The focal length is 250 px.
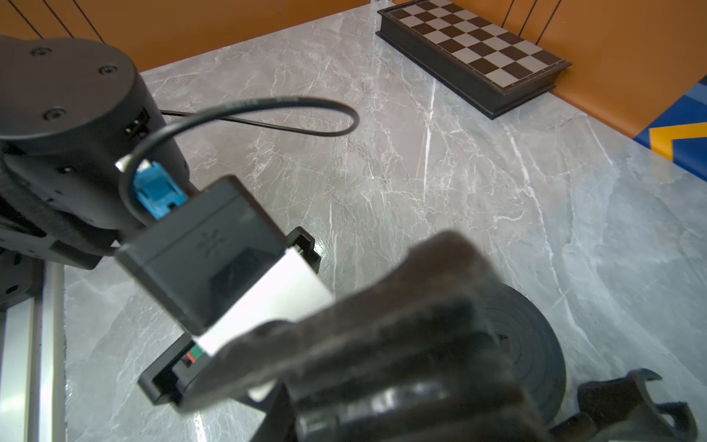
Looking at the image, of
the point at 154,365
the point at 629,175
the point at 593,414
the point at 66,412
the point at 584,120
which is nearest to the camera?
the point at 154,365

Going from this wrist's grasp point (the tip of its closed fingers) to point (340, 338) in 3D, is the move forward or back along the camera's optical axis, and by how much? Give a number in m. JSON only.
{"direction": "back", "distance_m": 0.045}

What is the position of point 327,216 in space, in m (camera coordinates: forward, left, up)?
(0.293, 0.022, -0.001)

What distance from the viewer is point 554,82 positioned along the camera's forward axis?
1.377 feet

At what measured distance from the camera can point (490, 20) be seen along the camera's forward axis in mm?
478

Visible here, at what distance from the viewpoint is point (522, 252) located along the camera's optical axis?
0.268 m

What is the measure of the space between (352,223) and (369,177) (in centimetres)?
7.0

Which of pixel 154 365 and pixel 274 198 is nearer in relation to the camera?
pixel 154 365

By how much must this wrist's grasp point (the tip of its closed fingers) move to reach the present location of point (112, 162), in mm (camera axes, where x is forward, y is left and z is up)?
(5, 95, 71)

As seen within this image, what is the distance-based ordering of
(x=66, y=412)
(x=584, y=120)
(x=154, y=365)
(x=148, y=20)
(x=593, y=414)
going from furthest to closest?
(x=148, y=20) → (x=584, y=120) → (x=66, y=412) → (x=593, y=414) → (x=154, y=365)

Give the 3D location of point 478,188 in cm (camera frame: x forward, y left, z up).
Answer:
(31.3, -16.7, 3.2)

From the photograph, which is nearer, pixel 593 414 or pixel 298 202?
pixel 593 414

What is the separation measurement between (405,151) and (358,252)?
0.161 metres

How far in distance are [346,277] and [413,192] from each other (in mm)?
132

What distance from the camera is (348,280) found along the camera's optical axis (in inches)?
9.91

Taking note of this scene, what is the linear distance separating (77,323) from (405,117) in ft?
1.466

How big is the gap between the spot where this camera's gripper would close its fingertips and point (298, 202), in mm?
227

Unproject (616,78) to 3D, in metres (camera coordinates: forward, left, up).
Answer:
(0.370, -0.405, 0.191)

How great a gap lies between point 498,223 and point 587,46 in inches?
13.09

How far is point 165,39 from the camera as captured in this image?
18.94 inches

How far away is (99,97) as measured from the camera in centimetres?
9.4

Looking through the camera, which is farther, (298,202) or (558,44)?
(558,44)

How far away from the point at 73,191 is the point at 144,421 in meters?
0.194

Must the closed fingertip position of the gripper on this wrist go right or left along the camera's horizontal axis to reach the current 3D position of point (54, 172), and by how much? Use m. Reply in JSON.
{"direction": "left", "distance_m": 0.110}

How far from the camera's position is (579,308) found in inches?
9.36

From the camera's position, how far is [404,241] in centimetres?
27.5

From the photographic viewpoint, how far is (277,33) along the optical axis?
534 mm
